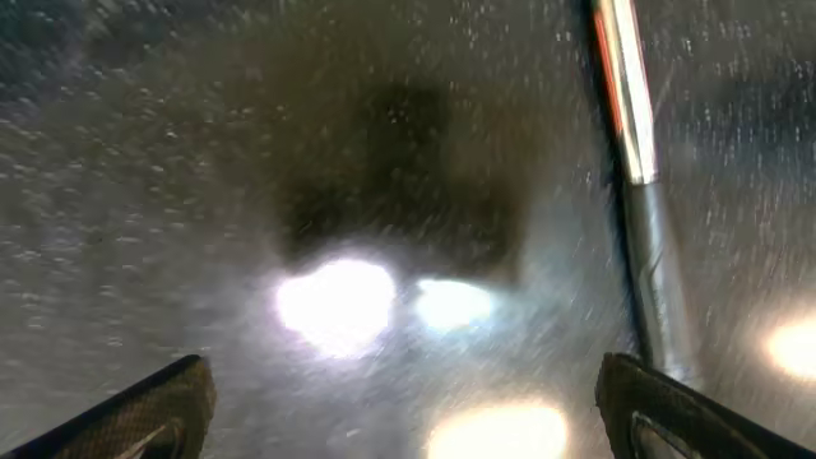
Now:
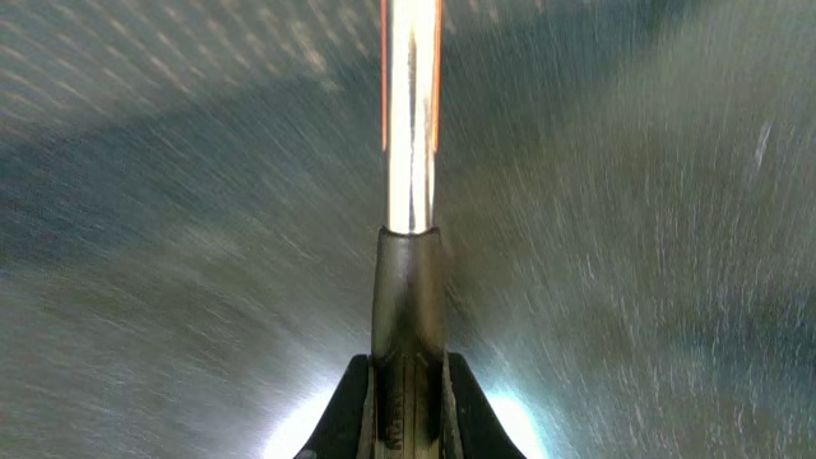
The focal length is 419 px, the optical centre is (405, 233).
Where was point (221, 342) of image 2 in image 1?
[192, 175]
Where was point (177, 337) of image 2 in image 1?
[120, 178]
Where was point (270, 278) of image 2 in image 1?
[244, 57]
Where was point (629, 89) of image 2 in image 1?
out of view
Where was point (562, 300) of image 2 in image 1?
[738, 27]
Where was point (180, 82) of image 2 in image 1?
out of view
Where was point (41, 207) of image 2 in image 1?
out of view
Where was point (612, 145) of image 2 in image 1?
out of view
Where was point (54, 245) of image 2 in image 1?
out of view
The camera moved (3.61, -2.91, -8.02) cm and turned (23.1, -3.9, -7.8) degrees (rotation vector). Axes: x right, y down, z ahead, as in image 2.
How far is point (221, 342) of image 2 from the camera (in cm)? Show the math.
Match in image 1: (192, 175)
Lens distortion: small
Without the rotation = (192, 175) rotated by (-23.1, 3.9, 7.8) degrees = (223, 319)
Parallax in y = 319 - 342 = -23 px
Pixels from centre = 319 - 233 = 86 px
Depth = (focal length * move down - pixels from centre * move ahead) / parallax = (419 * (-2.91) - 86 * (-8.02)) / (-23) = (-1219.29 - (-689.72)) / (-23) = -529.57 / (-23) = 23.0 cm
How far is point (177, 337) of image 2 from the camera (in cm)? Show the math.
Match in image 1: (120, 178)
Lens distortion: small
Without the rotation = (120, 178) rotated by (-23.1, 3.9, 7.8) degrees = (155, 312)
Parallax in y = 312 - 337 = -25 px
Pixels from centre = 312 - 233 = 79 px
Depth = (focal length * move down - pixels from centre * move ahead) / parallax = (419 * (-2.91) - 79 * (-8.02)) / (-25) = (-1219.29 - (-633.58)) / (-25) = -585.71 / (-25) = 23.4 cm
